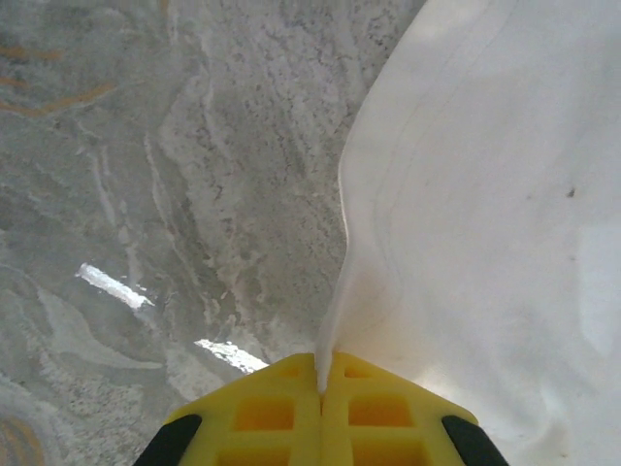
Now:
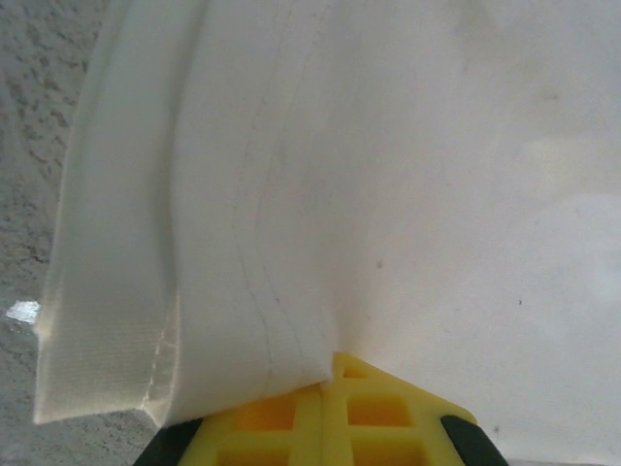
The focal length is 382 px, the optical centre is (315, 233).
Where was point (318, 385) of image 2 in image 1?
on the gripper
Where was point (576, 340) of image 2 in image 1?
out of view
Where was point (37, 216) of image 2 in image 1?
[331, 25]
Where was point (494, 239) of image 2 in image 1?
out of view
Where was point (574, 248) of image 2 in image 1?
out of view
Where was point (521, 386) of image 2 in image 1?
out of view
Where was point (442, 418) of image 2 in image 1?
on the gripper
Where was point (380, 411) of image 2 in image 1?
on the gripper
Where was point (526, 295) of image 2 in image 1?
out of view
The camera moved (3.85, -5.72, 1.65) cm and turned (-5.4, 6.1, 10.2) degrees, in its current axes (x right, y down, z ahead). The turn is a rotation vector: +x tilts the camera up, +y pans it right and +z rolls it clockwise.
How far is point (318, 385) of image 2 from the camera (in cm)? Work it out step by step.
Same point in image 1: it moves with the camera, so can't triangulate
Estimated depth ≈ 7.3 cm
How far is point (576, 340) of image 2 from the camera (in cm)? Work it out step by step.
Same point in image 1: out of view, so can't triangulate
Estimated depth ≈ 15.3 cm
